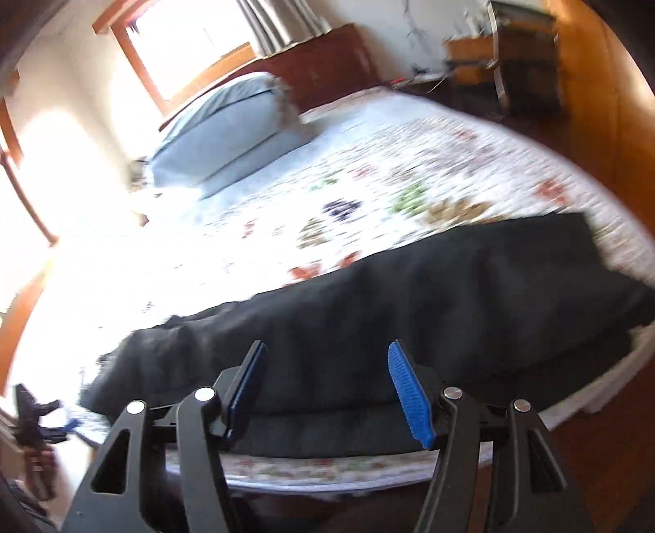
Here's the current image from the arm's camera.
- the surface at (196, 280) camera depth: 20 in
- lens-to-surface at (367, 77) distance: 56 in
- shallower of the surface at (452, 171) and the surface at (172, 114): the surface at (452, 171)
- range to the surface at (395, 140): 21 in
- the surface at (163, 124) depth from viewpoint: 61 in
- depth reading for the surface at (421, 150): 17 in
